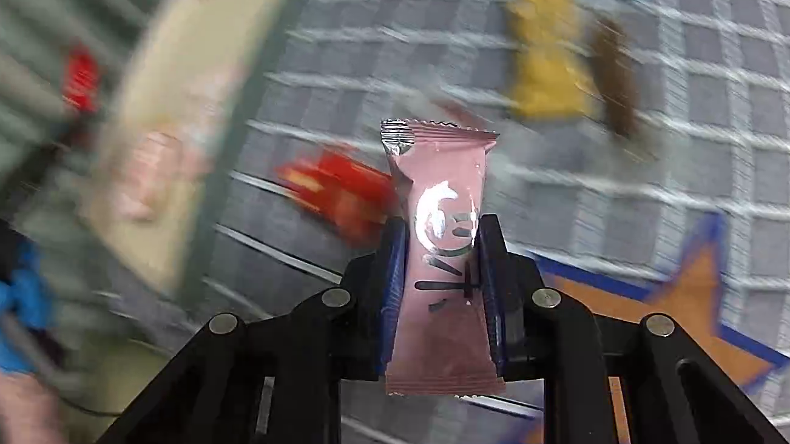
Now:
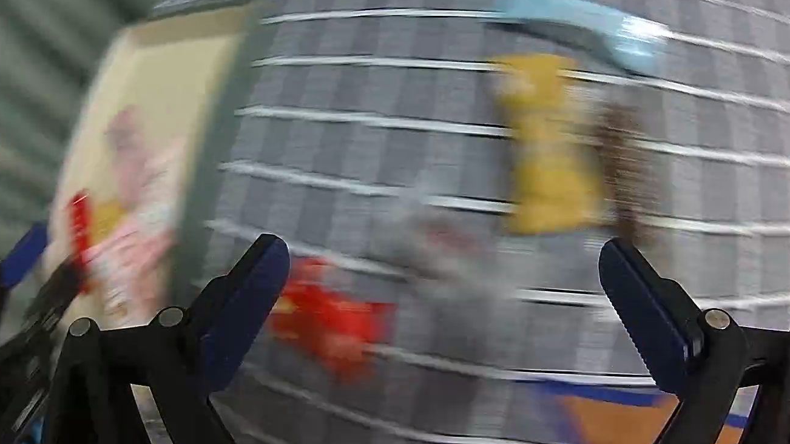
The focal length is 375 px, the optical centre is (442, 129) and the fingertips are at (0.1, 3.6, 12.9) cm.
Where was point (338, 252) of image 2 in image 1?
[362, 138]
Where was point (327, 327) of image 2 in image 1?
[346, 192]
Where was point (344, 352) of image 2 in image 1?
[359, 216]
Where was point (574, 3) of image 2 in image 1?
out of view
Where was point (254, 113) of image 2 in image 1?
[300, 33]
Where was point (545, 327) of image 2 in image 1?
[543, 206]
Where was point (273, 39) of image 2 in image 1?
out of view
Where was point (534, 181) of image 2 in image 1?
[535, 80]
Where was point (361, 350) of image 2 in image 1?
[374, 214]
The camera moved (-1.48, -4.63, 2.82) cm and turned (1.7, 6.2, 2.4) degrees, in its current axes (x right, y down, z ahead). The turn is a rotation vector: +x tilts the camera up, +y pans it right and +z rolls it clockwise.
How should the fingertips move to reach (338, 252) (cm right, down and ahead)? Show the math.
In image 1: (362, 138)
Lens distortion: too large to triangulate
Estimated depth: about 17.3 cm
Right of the camera: about -5.1 cm
Down from the camera: about 6.1 cm
Offset = (right, down, depth) - fingertips = (-5.1, 6.1, 17.3) - (0.1, 3.6, 12.9) = (-5.2, 2.5, 4.4) cm
Would closing now pinch that exact spot? no
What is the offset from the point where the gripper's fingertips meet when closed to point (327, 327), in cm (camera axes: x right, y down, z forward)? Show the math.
In image 1: (346, 192)
Lens distortion: too large to triangulate
Estimated depth: about 13.9 cm
Right of the camera: about -4.9 cm
Down from the camera: about 8.4 cm
Offset = (right, down, depth) - fingertips = (-4.9, 8.4, 13.9) - (0.1, 3.6, 12.9) = (-5.0, 4.8, 1.0) cm
Would closing now pinch that exact spot? no
